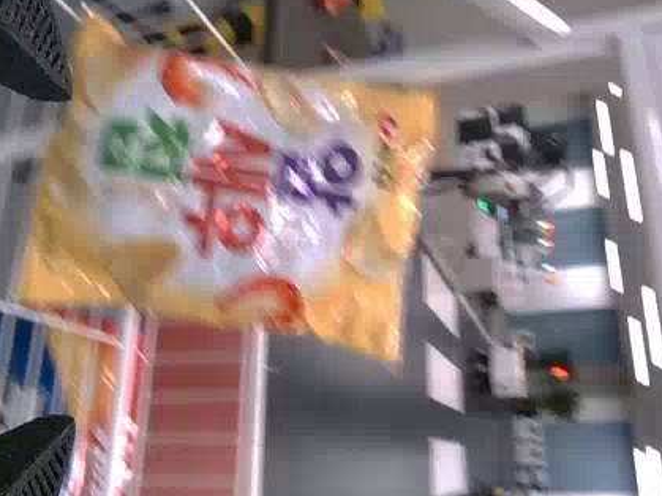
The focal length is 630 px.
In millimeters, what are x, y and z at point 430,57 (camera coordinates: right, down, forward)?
(66, -127, 418)

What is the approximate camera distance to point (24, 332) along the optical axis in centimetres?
40.1

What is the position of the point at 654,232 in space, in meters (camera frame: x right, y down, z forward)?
(0.175, -0.008, 0.338)

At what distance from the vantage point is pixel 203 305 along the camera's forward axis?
1.223 ft

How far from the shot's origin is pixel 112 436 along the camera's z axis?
416 mm

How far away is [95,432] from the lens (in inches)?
16.24

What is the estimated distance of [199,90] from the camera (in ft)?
1.225

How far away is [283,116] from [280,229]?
0.071 metres

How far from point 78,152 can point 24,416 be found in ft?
0.559

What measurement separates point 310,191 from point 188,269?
3.41 inches

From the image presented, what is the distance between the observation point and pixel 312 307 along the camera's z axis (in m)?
0.380

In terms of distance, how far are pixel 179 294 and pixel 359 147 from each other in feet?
0.470

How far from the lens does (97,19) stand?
15.24 inches

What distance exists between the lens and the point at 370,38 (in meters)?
1.847

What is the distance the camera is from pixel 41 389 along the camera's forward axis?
0.396 m

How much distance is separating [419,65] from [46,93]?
307mm

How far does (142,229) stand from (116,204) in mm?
21

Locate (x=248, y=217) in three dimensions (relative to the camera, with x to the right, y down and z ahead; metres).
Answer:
(-0.049, -0.018, 0.371)
